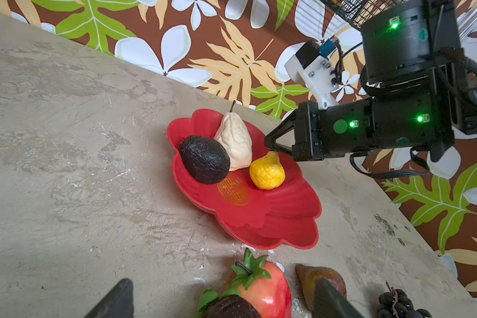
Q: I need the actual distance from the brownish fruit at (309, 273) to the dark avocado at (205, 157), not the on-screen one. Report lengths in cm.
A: Approx. 18.8 cm
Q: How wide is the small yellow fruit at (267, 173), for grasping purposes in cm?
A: Approx. 5.4 cm
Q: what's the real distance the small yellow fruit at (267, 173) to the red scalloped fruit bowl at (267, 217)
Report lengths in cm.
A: Approx. 6.6 cm
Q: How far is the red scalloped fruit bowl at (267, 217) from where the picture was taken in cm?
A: Approx. 36.2 cm
